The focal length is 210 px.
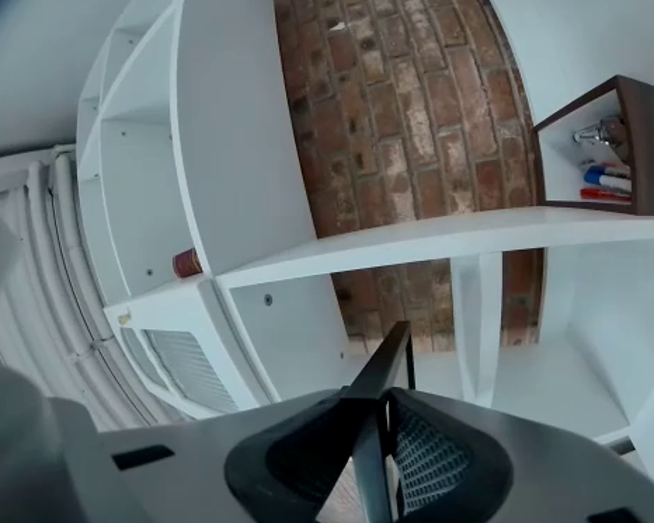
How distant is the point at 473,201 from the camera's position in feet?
1.110

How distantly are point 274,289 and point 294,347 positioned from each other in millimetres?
87

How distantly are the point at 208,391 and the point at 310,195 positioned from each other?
17.09 inches

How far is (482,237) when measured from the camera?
0.354 feet

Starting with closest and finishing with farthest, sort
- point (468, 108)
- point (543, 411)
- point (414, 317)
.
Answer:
1. point (543, 411)
2. point (468, 108)
3. point (414, 317)

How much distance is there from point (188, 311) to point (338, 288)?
33.9 centimetres

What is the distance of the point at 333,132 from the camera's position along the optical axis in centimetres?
42.3

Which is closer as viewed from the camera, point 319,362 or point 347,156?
point 319,362

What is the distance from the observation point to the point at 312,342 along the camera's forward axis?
32.5 centimetres

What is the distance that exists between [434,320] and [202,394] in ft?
1.644

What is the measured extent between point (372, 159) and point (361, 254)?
335 millimetres

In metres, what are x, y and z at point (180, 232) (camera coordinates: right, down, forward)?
(-0.353, -0.075, 0.480)

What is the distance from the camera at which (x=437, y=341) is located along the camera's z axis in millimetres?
438

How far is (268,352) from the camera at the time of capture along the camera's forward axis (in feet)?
0.798

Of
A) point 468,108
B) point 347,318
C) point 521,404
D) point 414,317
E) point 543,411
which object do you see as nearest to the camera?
point 543,411

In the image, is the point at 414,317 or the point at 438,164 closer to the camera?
the point at 438,164

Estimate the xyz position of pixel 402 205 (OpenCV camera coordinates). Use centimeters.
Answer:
(14.6, -11.5, 40.1)

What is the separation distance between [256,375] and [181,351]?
0.156 metres

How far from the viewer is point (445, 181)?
35.4cm

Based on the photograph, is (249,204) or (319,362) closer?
(249,204)

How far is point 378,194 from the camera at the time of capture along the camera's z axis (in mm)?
416

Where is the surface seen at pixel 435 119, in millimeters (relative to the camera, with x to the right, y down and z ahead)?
(193, -277, 333)

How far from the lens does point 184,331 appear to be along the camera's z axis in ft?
0.839
